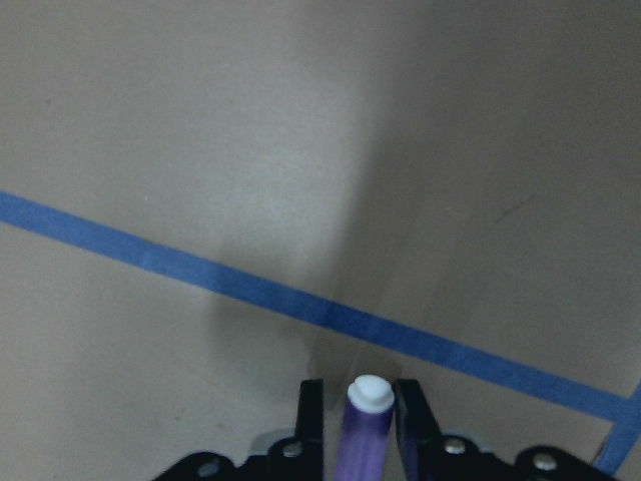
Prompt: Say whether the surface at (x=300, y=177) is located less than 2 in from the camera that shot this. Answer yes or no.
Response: No.

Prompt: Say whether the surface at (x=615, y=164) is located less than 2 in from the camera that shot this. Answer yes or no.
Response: No.

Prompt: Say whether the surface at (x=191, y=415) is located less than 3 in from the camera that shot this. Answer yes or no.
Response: No.

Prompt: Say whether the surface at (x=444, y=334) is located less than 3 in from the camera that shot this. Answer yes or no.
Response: No.

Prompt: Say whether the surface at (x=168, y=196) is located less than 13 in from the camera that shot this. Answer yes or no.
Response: Yes.

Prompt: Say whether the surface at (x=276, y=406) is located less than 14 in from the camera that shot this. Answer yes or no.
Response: Yes.

